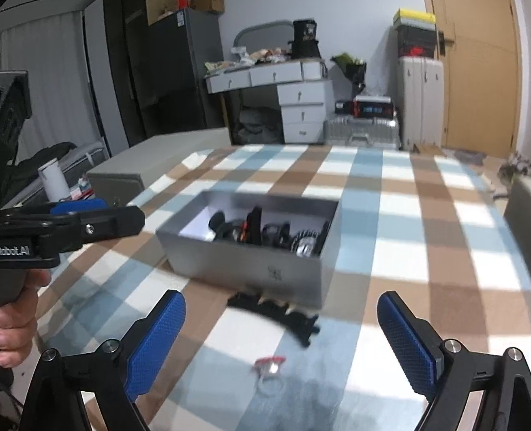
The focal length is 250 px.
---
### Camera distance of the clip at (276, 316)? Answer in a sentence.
Along the camera's viewing axis, the clip at (276, 316) is 0.21 meters out.

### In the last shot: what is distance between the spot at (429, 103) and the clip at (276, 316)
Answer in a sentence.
In the real scene, the spot at (429, 103) and the clip at (276, 316) are separated by 1.65 meters, point to point.

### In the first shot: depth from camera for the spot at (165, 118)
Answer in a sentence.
The spot at (165, 118) lies at roughly 2.19 meters from the camera.

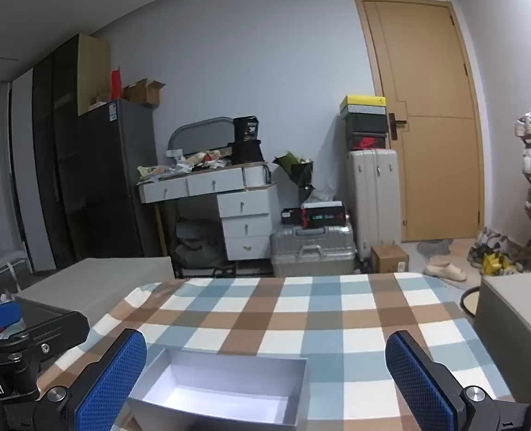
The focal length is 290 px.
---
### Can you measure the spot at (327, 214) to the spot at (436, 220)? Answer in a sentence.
The estimated distance from the spot at (436, 220) to the spot at (327, 214) is 1.17 meters.

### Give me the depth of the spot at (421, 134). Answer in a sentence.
From where the picture was taken, the spot at (421, 134) is about 1.95 meters away.

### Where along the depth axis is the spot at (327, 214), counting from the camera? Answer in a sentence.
From the look of it, the spot at (327, 214) is 1.54 meters from the camera.

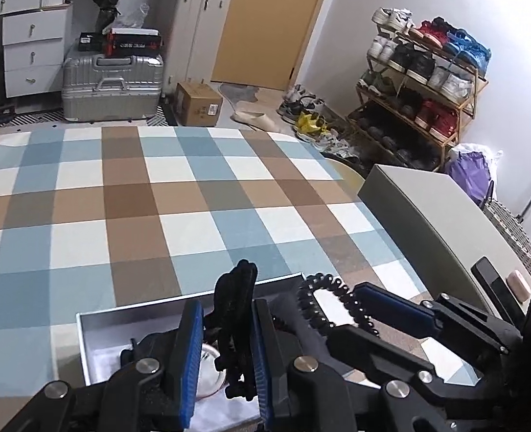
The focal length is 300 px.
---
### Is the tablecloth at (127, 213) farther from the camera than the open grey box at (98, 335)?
Yes

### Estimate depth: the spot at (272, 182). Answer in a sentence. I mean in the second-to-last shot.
The spot at (272, 182) has a depth from the camera of 2.06 meters.

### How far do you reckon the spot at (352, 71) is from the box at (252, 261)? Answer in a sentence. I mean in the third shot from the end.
The actual distance between the spot at (352, 71) and the box at (252, 261) is close to 1.87 meters.

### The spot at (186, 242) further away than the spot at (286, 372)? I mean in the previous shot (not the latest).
Yes

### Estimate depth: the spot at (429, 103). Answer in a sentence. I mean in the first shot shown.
The depth of the spot at (429, 103) is 1.22 meters.

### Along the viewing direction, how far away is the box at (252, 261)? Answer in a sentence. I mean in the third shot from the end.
Measured from the camera, the box at (252, 261) is 0.21 meters away.

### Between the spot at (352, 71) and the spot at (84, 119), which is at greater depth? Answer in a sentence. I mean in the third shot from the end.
In terms of distance to the camera, between the spot at (352, 71) and the spot at (84, 119) the larger belongs to the spot at (84, 119).

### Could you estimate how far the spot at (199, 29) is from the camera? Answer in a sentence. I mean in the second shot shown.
The spot at (199, 29) lies at roughly 2.12 meters from the camera.

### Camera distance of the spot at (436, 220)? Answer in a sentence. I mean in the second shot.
From where the picture was taken, the spot at (436, 220) is about 2.05 meters away.

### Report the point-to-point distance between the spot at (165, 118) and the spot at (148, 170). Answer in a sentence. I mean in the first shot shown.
Between the spot at (165, 118) and the spot at (148, 170), the distance is 1.98 meters.

